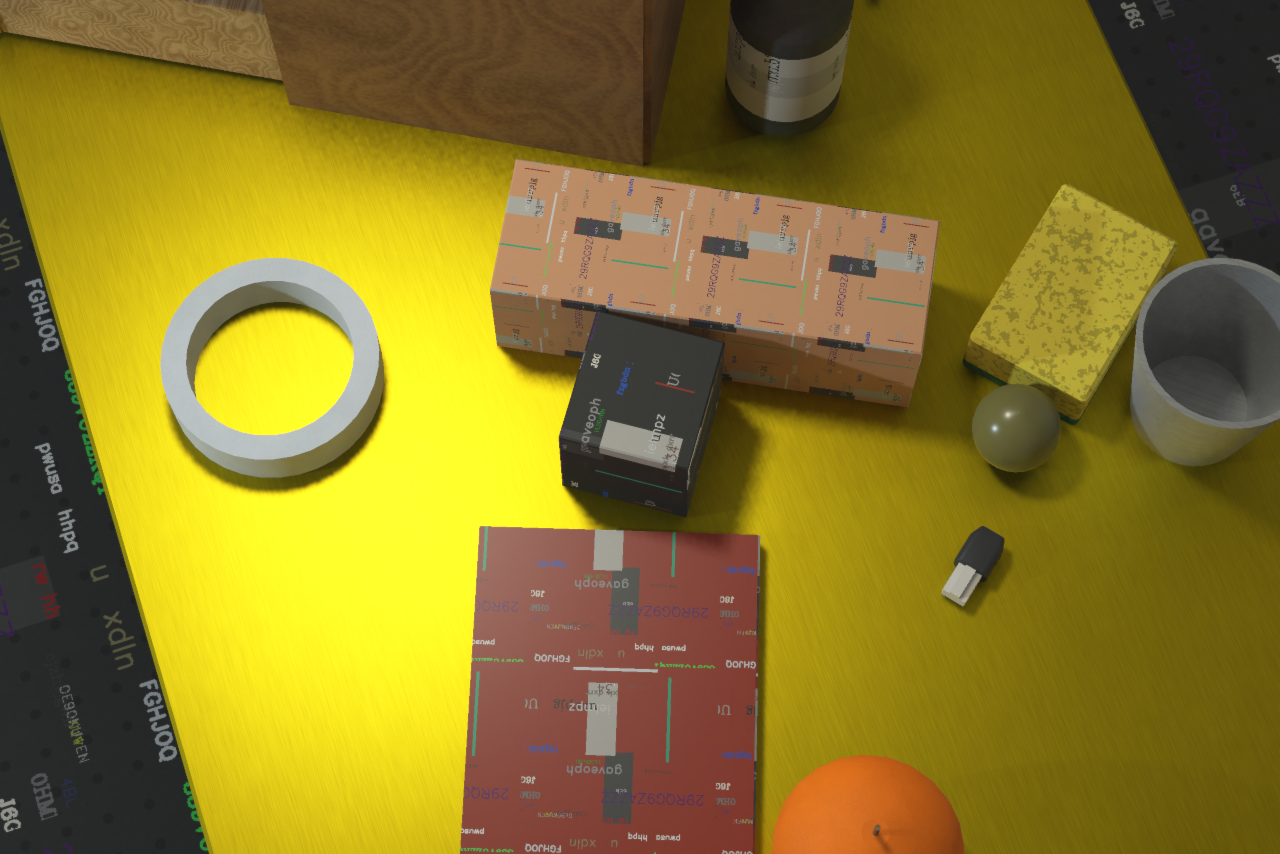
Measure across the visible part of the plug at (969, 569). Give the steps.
Actual size ≈ 3.6 cm
Opposite edges: (952, 599), (993, 531)
Apparent size = sqrt((993 - 952)^2 + (599 - 531)^2) = 79 px
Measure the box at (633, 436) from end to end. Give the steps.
Actual size ≈ 8.3 cm
Opposite edges: (617, 499), (662, 327)
Apparent size = sqrt((662 - 617)^2 + (499 - 327)^2) = 178 px
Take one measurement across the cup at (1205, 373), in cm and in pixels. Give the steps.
Actual size ≈ 9.6 cm
Opposite edges: (1205, 259), (1205, 465)
Apparent size = 465 - 259 = 206 px
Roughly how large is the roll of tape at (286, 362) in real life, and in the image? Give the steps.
Actual size ≈ 9.8 cm
Opposite edges: (169, 402), (376, 333)
Apparent size = sqrt((376 - 169)^2 + (402 - 333)^2) = 218 px
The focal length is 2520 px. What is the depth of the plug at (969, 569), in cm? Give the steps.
Distance = focal length * actual size / apparent size = 2520 * 3.6 / 79 = 114.8 cm
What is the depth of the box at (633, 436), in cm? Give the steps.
Distance = focal length * actual size / apparent size = 2520 * 8.3 / 178 = 117.5 cm
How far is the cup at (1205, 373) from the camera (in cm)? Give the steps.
Distance = focal length * actual size / apparent size = 2520 * 9.6 / 206 = 117.4 cm
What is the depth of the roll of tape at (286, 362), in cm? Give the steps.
Distance = focal length * actual size / apparent size = 2520 * 9.8 / 218 = 113.3 cm
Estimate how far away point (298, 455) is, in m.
1.129
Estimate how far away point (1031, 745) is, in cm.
110.5
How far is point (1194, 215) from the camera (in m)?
2.114
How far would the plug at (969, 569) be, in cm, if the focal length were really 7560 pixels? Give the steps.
Distance = focal length * actual size / apparent size = 7560 * 3.6 / 79 = 344.5 cm
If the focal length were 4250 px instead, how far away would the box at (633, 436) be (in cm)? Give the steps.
Distance = focal length * actual size / apparent size = 4250 * 8.3 / 178 = 198.2 cm
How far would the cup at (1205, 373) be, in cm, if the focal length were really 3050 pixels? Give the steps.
Distance = focal length * actual size / apparent size = 3050 * 9.6 / 206 = 142.1 cm
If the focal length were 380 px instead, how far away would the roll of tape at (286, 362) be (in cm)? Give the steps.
Distance = focal length * actual size / apparent size = 380 * 9.8 / 218 = 17.1 cm
